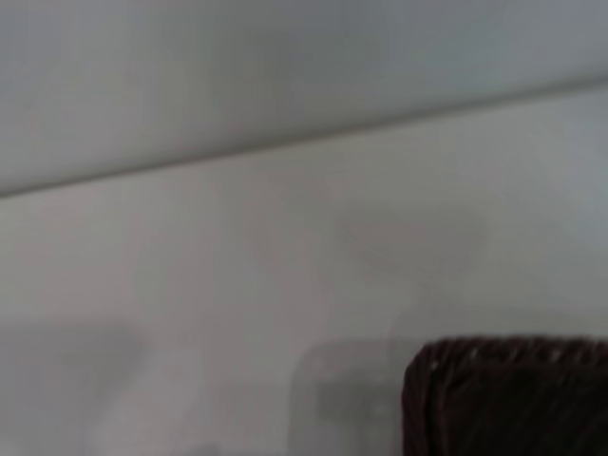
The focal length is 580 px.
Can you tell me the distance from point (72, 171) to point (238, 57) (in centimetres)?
12.5

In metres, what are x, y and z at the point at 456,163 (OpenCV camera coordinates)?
(0.113, -0.047, 0.412)

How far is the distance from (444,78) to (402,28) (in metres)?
0.078

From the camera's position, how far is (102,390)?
29.0 cm

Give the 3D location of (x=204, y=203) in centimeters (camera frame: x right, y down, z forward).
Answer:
(-5.7, -1.6, 35.3)

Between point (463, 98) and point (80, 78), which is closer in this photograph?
point (80, 78)

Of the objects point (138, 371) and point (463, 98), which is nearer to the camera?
point (138, 371)

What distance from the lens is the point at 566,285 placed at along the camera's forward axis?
371mm

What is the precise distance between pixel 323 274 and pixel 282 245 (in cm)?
3.0

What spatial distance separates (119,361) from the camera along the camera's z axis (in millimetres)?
297

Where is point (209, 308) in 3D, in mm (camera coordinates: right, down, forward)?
(-48, 43, 318)

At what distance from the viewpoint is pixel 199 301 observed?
0.319 metres

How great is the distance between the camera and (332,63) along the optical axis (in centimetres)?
34.6

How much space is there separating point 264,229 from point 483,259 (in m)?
0.140

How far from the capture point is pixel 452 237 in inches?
14.79

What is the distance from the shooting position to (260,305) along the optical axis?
0.325 m

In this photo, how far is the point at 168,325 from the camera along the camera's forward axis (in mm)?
309

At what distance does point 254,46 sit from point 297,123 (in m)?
0.086

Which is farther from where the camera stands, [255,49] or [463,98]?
[463,98]

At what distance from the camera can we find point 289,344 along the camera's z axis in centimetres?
31.6

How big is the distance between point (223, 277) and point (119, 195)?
0.265ft
